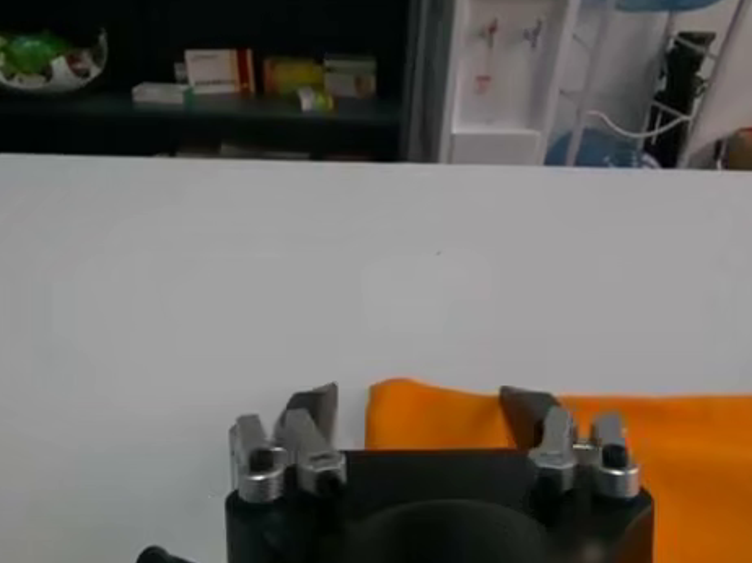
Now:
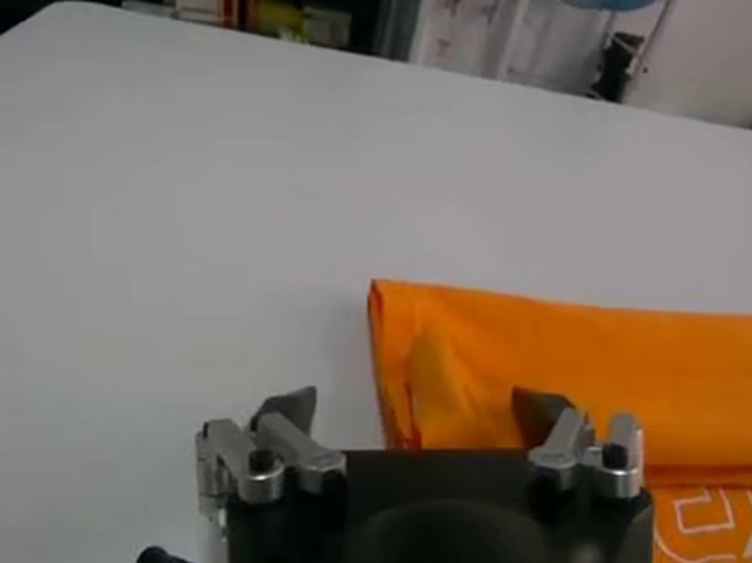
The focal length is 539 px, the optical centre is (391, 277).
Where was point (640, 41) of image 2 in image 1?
[711, 39]
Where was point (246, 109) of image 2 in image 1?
[190, 328]
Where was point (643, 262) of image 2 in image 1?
out of view
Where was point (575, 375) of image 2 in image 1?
out of view
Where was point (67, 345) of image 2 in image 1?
out of view
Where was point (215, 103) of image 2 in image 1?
[139, 325]
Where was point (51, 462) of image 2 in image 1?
out of view
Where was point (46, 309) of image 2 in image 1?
out of view
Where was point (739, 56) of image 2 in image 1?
out of view
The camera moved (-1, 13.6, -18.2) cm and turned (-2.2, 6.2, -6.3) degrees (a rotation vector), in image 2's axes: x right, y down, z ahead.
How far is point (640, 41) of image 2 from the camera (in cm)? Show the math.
Match in image 1: (711, 39)
Lens distortion: small
With the camera's turn undone = (711, 39) rotated by (2.2, -6.2, 6.3) degrees = (665, 61)
Parallax in x = 665 − 640 = 25 px
Pixels from centre = 665 − 391 = 274 px
Depth = (focal length × move right − pixels from centre × move ahead) ÷ parallax = (539 × (-1) − 274 × (-18.2)) ÷ 25 = (-539 − (-4986.8)) ÷ 25 = 4447.8 ÷ 25 = 177.9 cm
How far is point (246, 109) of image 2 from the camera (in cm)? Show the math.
Match in image 1: (190, 328)
Lens distortion: small
With the camera's turn undone = (190, 328) rotated by (2.2, -6.2, 6.3) degrees = (118, 282)
Parallax in y = 282 − 109 = 173 px
Pixels from centre = 282 − 277 = 5 px
Depth = (focal length × move down − pixels from centre × move ahead) ÷ parallax = (539 × 13.6 − 5 × (-18.2)) ÷ 173 = (7330.4 − (-91)) ÷ 173 = 7421.4 ÷ 173 = 42.9 cm
